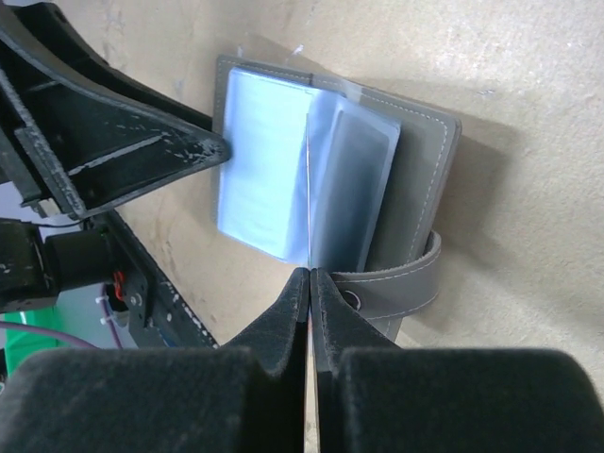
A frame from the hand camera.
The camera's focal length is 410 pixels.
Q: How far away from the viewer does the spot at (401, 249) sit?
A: Around 0.159 meters.
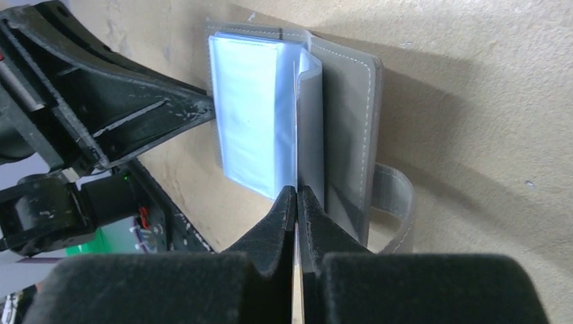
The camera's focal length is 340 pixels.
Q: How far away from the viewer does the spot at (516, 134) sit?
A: Around 0.118 meters.
